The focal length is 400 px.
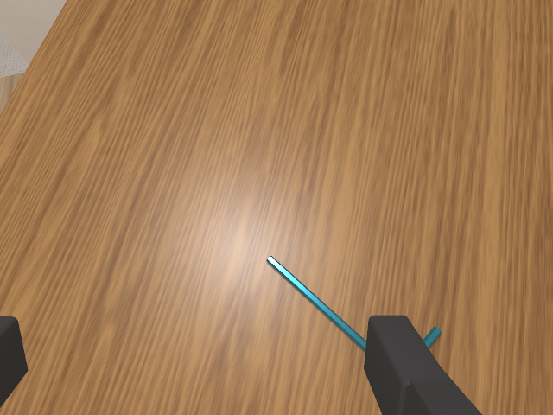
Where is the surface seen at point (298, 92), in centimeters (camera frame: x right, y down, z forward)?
(1.1, -6.1, 21.4)

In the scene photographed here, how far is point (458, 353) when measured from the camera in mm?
159

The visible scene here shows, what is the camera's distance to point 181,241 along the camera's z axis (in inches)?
7.29

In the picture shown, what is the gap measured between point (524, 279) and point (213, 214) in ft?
0.435

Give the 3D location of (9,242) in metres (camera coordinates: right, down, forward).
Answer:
(-0.132, 0.017, 0.191)

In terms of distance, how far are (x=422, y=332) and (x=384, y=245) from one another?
3.7 centimetres

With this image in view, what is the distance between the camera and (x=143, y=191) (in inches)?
7.76

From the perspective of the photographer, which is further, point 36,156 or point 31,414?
point 36,156

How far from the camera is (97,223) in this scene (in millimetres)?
192

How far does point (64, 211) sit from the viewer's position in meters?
0.196

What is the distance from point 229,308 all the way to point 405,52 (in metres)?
0.160

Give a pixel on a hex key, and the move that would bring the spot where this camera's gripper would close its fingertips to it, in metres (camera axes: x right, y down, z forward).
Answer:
[330,313], offset (0.037, 0.017, 0.090)

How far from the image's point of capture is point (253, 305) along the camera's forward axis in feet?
0.562

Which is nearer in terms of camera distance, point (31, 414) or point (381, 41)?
point (31, 414)

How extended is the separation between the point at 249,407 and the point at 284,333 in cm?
3.1

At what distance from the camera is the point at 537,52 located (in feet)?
0.698

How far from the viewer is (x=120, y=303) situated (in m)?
0.175
